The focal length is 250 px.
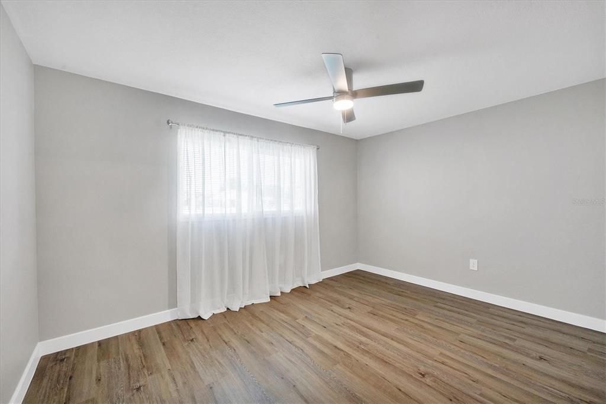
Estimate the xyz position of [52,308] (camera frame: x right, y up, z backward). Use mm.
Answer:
(-2109, -899, -2145)

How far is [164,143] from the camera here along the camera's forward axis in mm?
2711

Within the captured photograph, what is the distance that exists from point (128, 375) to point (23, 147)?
5.96ft

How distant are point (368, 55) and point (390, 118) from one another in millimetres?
1699

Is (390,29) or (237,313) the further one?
(237,313)

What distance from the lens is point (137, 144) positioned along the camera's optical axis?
2.55 m

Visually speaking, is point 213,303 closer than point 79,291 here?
No

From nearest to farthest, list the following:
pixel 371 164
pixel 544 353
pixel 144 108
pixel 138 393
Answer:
pixel 138 393
pixel 544 353
pixel 144 108
pixel 371 164

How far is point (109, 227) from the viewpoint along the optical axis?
2.39m

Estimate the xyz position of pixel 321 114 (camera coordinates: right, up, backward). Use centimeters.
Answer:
(24, 117, -338)

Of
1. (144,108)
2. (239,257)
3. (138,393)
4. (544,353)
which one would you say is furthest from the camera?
(239,257)

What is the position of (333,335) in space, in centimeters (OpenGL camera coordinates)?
(29, -127, -243)

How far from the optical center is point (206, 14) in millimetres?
1583

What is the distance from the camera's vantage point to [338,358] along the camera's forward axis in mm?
2068

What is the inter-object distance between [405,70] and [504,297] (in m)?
2.86

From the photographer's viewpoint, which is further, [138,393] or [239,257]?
[239,257]

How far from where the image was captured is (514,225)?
2.99 m

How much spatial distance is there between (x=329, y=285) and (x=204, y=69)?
317 centimetres

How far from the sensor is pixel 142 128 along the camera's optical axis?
8.50 feet

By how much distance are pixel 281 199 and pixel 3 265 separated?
2.62 metres

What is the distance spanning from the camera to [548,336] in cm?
237

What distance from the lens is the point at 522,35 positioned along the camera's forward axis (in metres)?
1.79

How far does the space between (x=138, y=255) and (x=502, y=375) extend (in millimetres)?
3243
